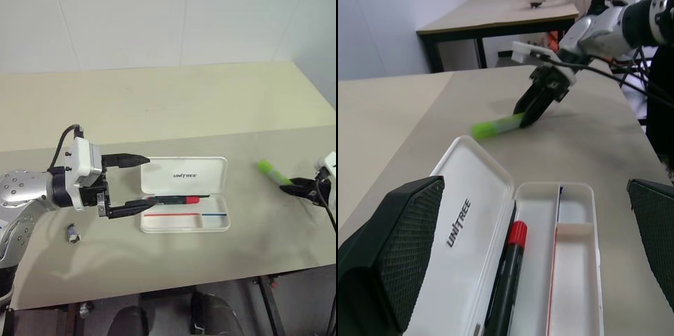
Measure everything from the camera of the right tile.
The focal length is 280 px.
[request] Does the red marker at (x=513, y=246) appear closer to the camera than pixel (x=432, y=218) in this picture?
[reply] no
[request] Pixel (x=389, y=146) and pixel (x=601, y=22): which of them is farther from the lens?
[reply] pixel (x=389, y=146)
[request] Work out how far pixel (x=571, y=305) is from the camera's viewpoint. Measure in inches.
[reply] 8.4 inches
[request] Pixel (x=387, y=255) is it farther from camera than pixel (x=519, y=113)?
[reply] no
[request] How far from the camera would you say pixel (x=585, y=282) is? Measure in inches.
[reply] 9.0 inches
[request] Quick check: how far is pixel (x=601, y=22) from the red marker at (x=513, y=246)? Measure in inches.
[reply] 12.8 inches
